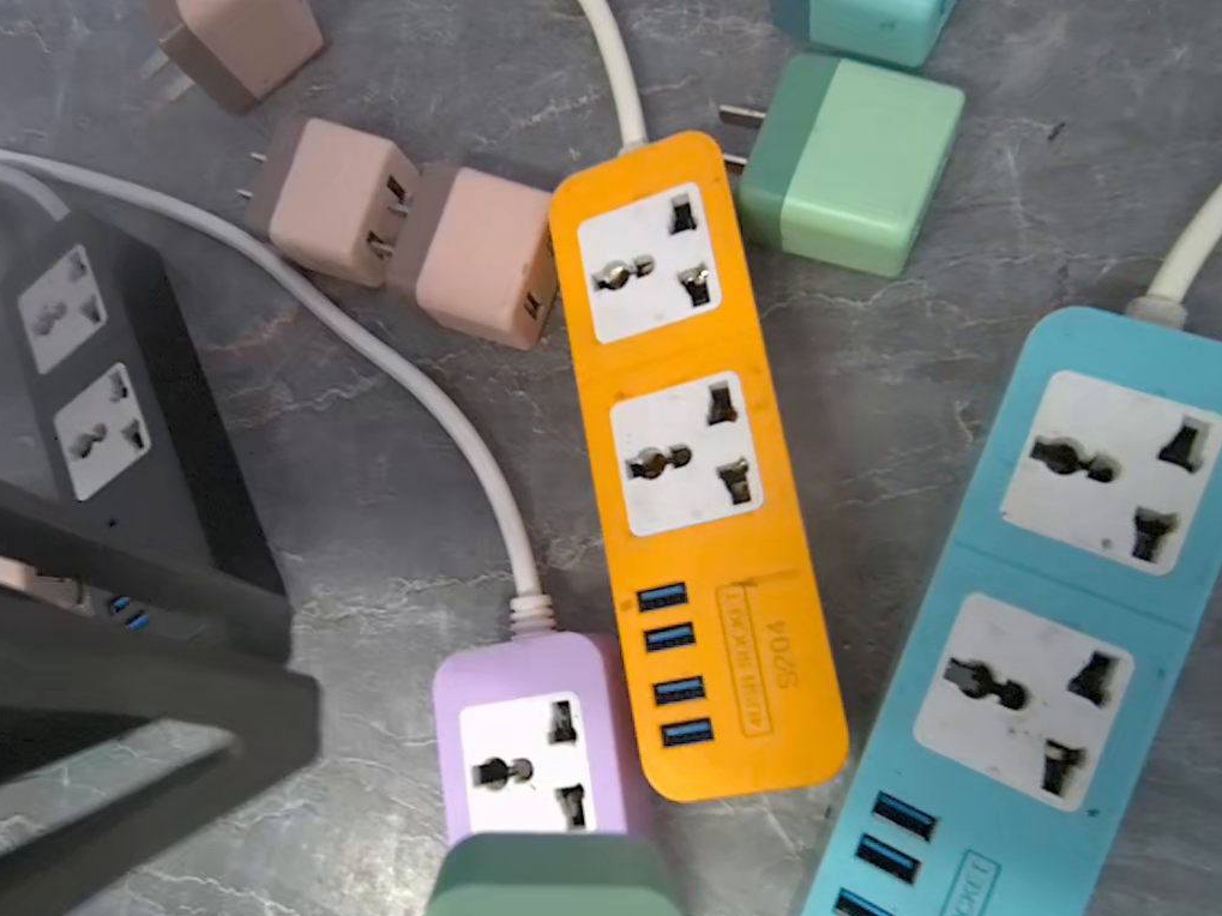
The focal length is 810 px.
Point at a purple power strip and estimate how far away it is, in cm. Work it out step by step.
Position in the image: (536, 753)
Endpoints: (440, 749), (627, 730)
Span in pixels = sqrt((627 - 440)**2 + (749 - 730)**2) = 188 px
Real span ~ 5.1 cm
Distance from the camera = focal length * real span / span in pixels = 810 * 5.1 / 188 = 22.0 cm
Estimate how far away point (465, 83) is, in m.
0.28
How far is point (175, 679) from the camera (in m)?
0.13
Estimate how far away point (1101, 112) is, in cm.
20.9
